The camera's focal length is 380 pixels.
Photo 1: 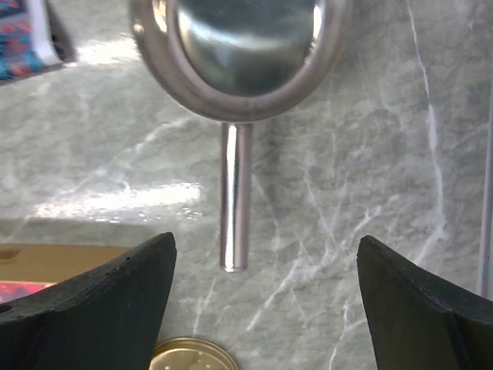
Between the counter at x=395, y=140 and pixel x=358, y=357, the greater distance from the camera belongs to pixel x=358, y=357.
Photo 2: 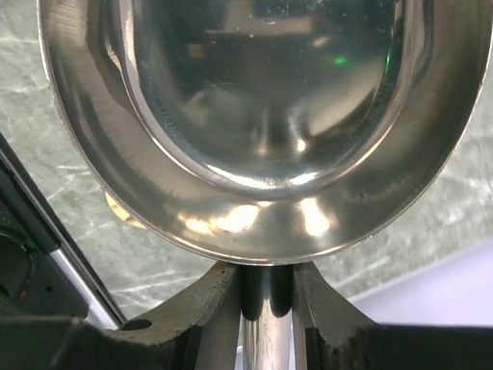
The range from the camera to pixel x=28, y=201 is 34.4 cm.
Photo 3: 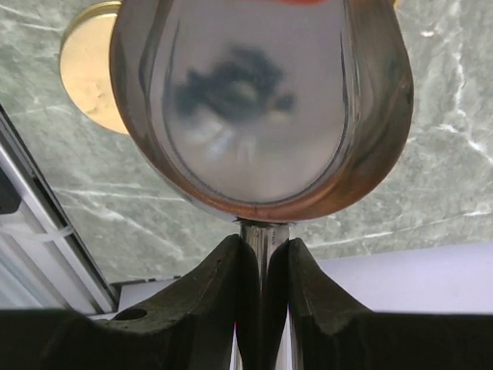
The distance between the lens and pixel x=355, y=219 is 37.8 cm.
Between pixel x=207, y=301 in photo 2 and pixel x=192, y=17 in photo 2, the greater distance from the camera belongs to pixel x=192, y=17 in photo 2.
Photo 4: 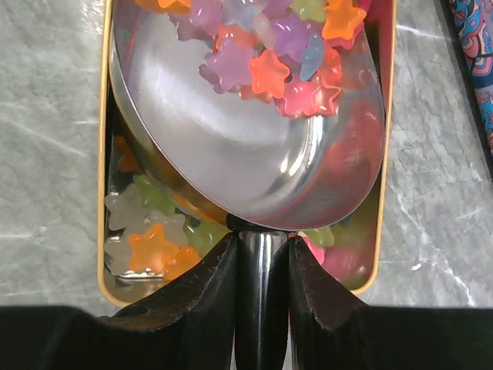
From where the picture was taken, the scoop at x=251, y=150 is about 15.9 cm away.
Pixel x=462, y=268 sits 25.9 cm from the camera.
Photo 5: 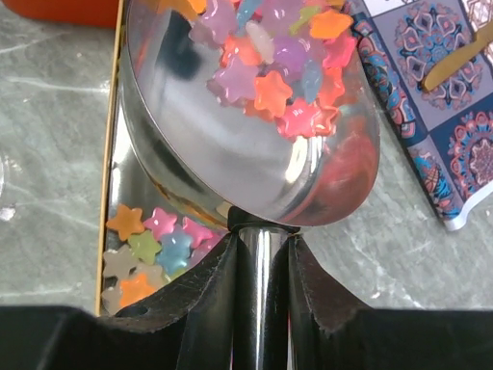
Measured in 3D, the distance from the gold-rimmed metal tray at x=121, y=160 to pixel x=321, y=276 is 18.8 cm.
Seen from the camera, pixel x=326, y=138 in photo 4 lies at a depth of 16.9 cm.
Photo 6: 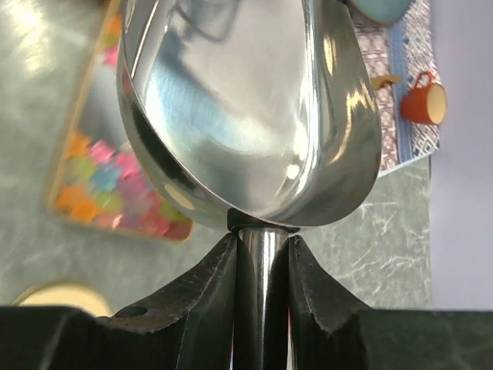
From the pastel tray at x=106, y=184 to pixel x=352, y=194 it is 23.9 cm.
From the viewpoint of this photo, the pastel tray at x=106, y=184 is 33.2 cm away.
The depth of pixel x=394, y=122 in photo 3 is 14.7 cm.
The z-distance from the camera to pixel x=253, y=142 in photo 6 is 16.4 cm.
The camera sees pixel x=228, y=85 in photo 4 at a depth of 16.1 cm.
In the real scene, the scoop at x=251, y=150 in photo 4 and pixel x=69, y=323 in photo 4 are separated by 12.6 cm, point to point.
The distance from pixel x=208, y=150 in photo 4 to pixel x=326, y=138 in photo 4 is 5.4 cm.
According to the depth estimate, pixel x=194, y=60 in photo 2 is 12.0 cm from the camera.
